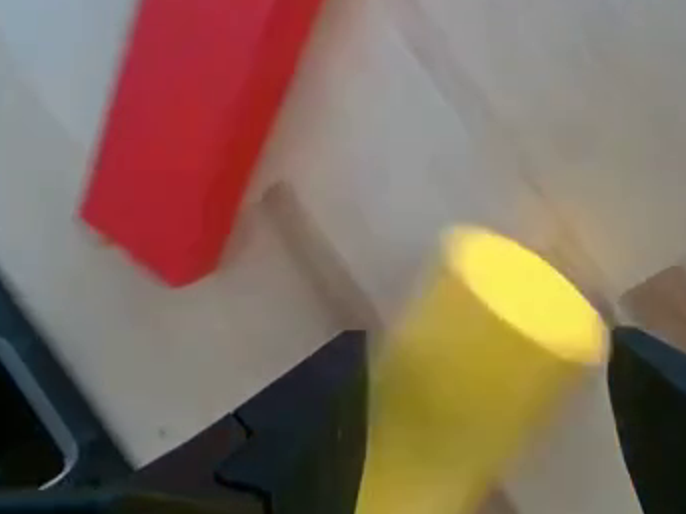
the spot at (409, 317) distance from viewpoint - 107 millimeters
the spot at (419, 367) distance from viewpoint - 104 millimeters
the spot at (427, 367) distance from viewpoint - 103 millimeters
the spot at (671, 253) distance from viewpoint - 103 millimeters
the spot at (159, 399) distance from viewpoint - 176 millimeters
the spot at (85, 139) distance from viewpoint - 164 millimeters
